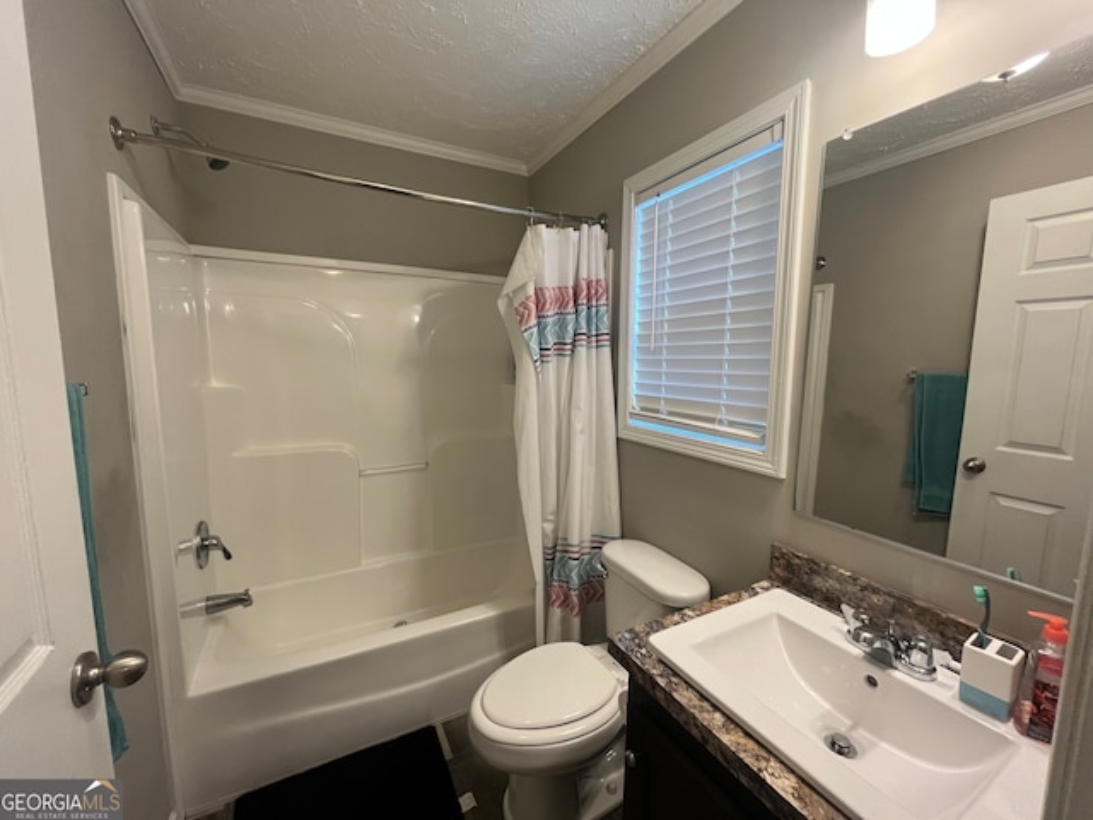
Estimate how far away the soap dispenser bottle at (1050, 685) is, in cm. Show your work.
Edge pixels: (1050, 614), (1044, 742)
Actual size ≈ 20.0 cm
Apparent size = √((1050 - 1044)² + (742 - 614)²) = 128 px
Focal length ≈ 440 px
Distance from the camera = focal length × actual size / apparent size = 440 × 20.0 / 128 = 68.8 cm
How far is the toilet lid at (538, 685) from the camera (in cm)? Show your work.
Edge pixels: (483, 713), (606, 664)
Actual size ≈ 38.2 cm
Apparent size = √((606 - 483)² + (713 - 664)²) = 132 px
Distance from the camera = focal length × actual size / apparent size = 440 × 38.2 / 132 = 127.3 cm
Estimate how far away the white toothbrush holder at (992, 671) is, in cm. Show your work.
Edge pixels: (997, 638), (980, 712)
Actual size ≈ 12.6 cm
Apparent size = √((997 - 980)² + (712 - 638)²) = 76 px
Distance from the camera = focal length × actual size / apparent size = 440 × 12.6 / 76 = 72.9 cm
